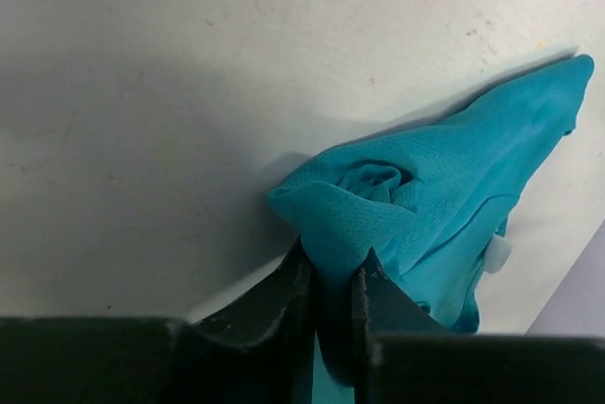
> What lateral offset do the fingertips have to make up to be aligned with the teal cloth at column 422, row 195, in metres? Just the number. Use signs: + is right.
0.03
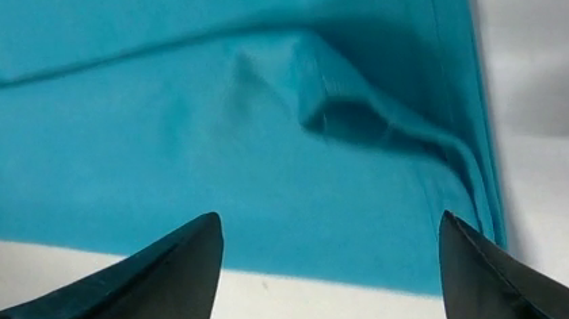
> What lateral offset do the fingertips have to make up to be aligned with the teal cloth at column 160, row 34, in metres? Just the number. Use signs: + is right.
-0.07
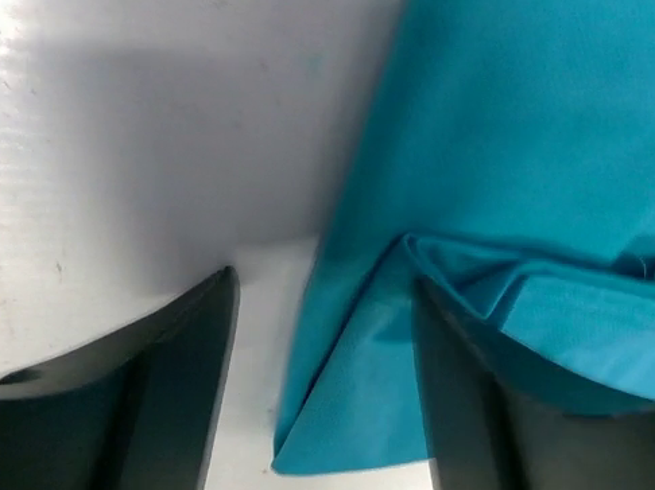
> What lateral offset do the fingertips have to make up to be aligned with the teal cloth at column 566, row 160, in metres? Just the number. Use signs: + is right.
0.07
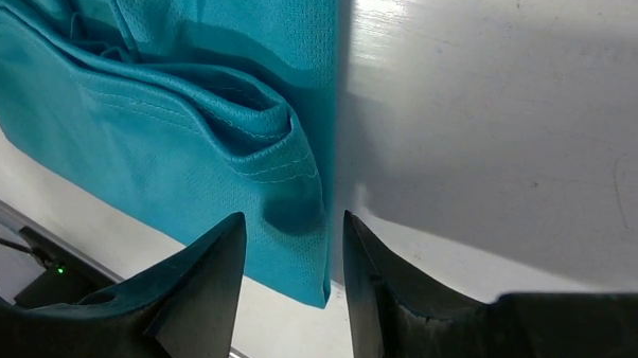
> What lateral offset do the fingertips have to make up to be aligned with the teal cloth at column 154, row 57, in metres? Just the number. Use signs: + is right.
-0.05
